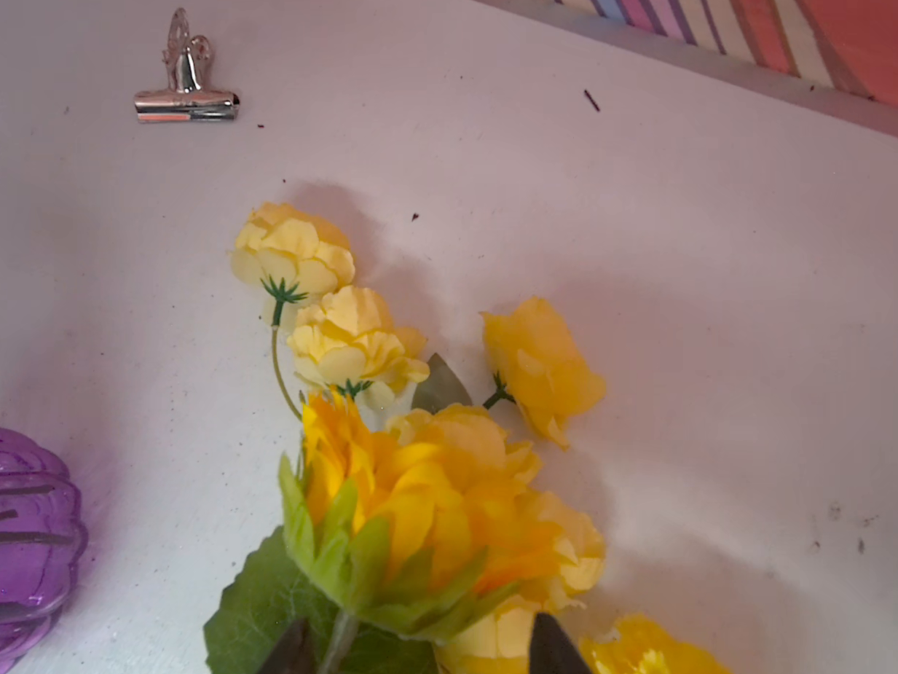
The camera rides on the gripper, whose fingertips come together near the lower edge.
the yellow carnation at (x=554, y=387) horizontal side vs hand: right
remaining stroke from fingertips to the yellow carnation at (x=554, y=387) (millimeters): 104
